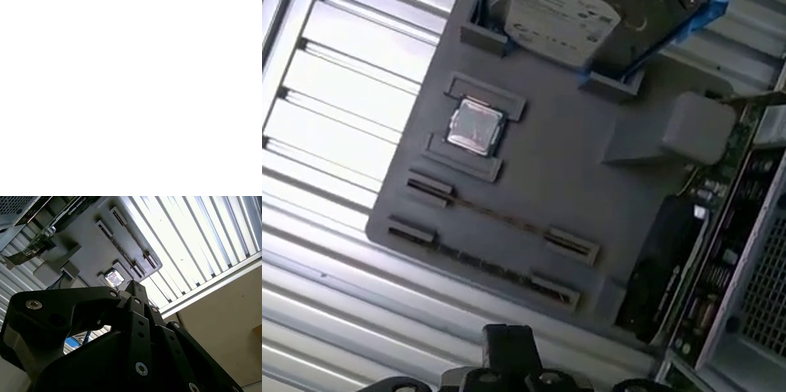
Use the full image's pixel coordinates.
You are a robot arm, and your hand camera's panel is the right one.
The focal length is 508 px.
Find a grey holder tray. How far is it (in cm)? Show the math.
Pixel: (599, 205)
Endpoints: (490, 289), (579, 75)
Size in pixels = sqrt((579 - 490)^2 + (289 - 75)^2) = 232 px
Actual size ≈ 16.9 cm
Depth = focal length * actual size / size in pixels = 508 * 16.9 / 232 = 37.0 cm
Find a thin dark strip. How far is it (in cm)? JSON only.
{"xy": [496, 215], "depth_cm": 36.9}
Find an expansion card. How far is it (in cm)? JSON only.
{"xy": [689, 243], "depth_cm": 29.9}
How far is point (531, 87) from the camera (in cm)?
36.8
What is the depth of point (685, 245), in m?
0.299
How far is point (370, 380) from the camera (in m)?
0.377
